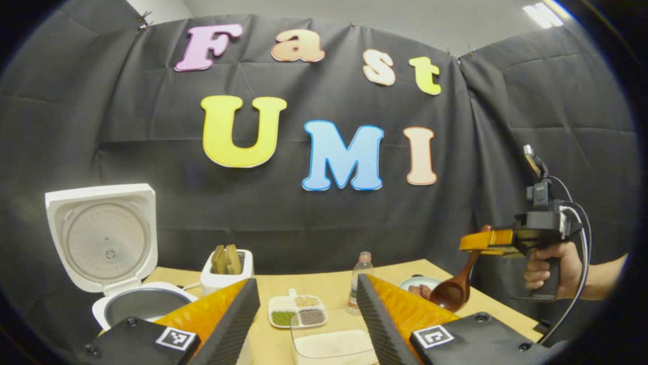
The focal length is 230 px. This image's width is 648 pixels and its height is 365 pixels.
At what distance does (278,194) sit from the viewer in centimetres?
92.0

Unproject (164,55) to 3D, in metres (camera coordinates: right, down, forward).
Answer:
(-0.766, -0.724, 0.717)

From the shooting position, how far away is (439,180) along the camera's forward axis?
1121 mm

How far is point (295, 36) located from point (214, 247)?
1215mm

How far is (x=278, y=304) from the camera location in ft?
2.085

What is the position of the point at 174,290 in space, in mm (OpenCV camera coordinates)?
(-347, 294, 382)

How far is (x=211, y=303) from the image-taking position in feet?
0.323

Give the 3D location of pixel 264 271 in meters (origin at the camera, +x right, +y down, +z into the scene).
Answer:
(-0.269, 0.470, 0.930)

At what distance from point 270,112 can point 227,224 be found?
0.567m

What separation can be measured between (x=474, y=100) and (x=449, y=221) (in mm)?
787

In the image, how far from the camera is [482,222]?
0.912 meters

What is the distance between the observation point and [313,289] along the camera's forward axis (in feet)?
2.492

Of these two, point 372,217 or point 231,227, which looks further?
point 372,217

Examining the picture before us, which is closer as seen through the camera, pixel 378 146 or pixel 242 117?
pixel 242 117

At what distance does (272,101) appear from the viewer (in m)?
0.878

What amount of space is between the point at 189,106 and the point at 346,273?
1079mm

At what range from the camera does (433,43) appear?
109.8 cm

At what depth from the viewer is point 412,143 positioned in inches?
41.21

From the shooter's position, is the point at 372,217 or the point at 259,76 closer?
the point at 259,76

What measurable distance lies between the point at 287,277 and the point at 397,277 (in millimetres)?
477

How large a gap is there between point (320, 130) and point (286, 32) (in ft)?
2.068
